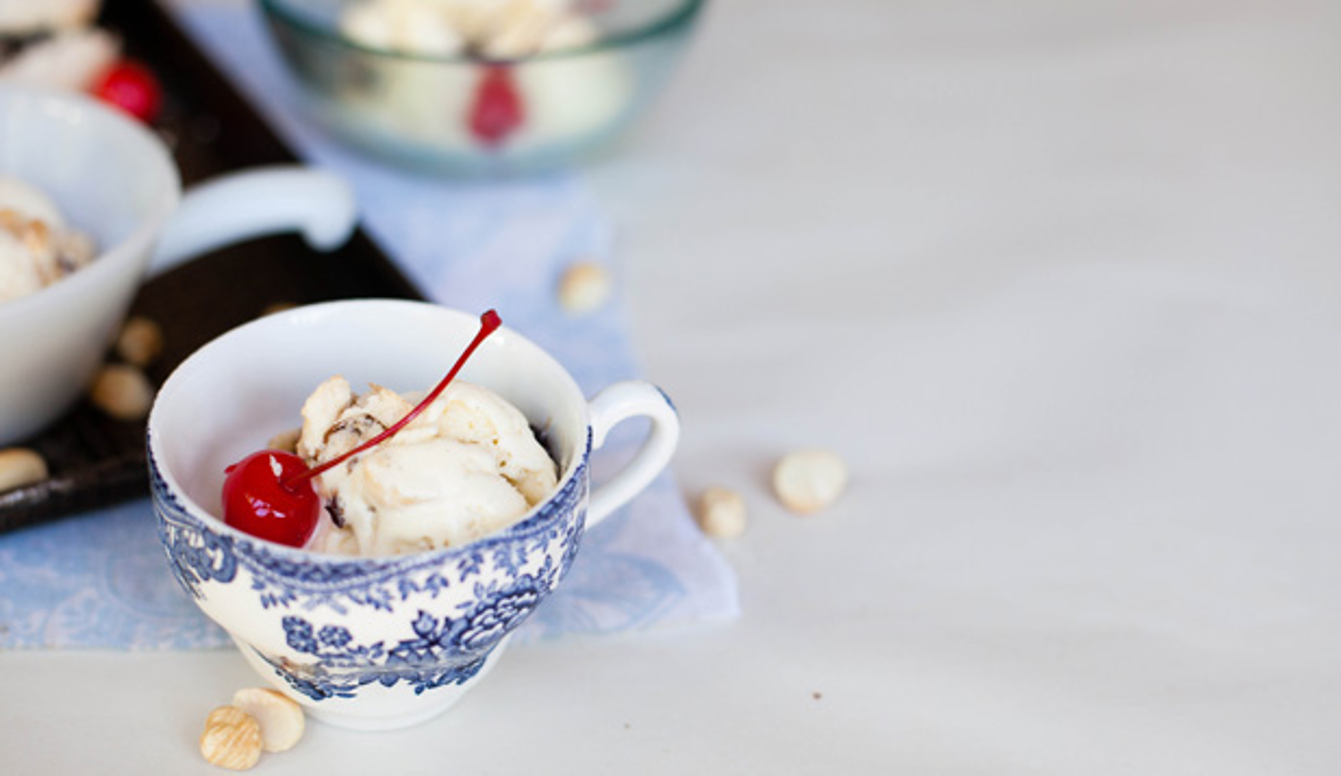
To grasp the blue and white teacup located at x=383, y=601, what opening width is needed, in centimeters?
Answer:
10.3 centimeters, roughly.
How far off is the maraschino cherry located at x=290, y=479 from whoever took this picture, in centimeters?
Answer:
46.2 centimeters.
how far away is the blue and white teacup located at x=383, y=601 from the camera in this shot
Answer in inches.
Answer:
17.4 inches from the camera.
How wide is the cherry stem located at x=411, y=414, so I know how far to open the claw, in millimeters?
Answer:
Around 2 millimeters across.
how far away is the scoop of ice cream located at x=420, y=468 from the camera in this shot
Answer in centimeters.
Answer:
Approximately 46.1 centimeters.
